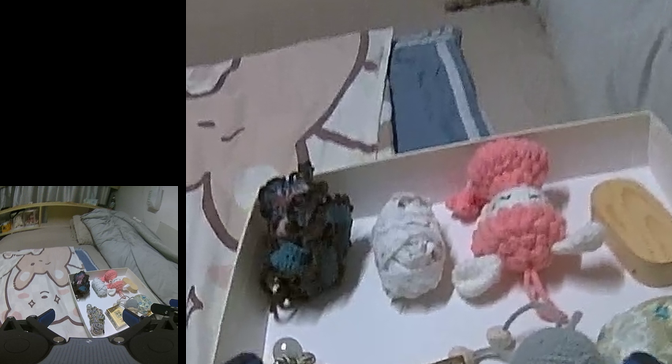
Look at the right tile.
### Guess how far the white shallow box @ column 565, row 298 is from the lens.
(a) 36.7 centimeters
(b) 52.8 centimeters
(a) 36.7 centimeters

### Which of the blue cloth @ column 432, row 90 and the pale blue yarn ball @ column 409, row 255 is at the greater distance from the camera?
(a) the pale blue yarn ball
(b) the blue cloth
(b) the blue cloth

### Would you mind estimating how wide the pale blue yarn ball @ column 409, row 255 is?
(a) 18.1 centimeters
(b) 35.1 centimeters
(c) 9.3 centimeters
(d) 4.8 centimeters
(d) 4.8 centimeters

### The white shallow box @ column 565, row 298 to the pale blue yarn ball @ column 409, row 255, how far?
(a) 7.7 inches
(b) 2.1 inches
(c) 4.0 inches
(c) 4.0 inches

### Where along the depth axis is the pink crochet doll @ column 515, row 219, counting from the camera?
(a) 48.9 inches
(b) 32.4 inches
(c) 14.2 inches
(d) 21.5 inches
(c) 14.2 inches

